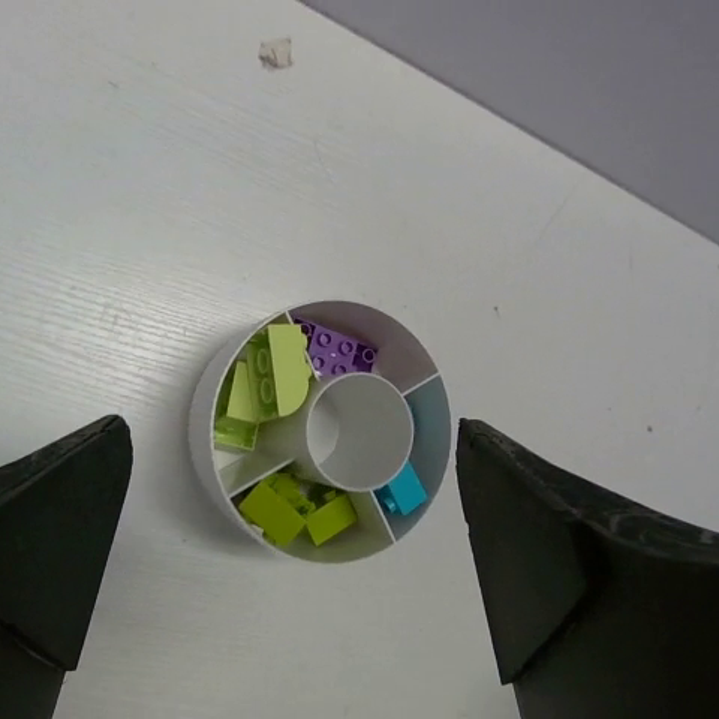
(1) From where this photo was taken, how far away is the round hub near (358, 427)?
Solution: 33.0cm
(2) so is the cyan brick near (403, 490) left of the tool tip or what
Solution: no
(3) Do we move right or left to line up with the round white dish near (201, 435)?
Solution: left
(4) How far do I need to slide sideways to line up with the round hub near (358, 427)?
Solution: right by 3.0cm
(5) How far is the round white dish near (201, 435) from where the picture was taken?
Solution: 31.9cm
(6) gripper to the purple brick near (342, 354): go left or go right?
Solution: right
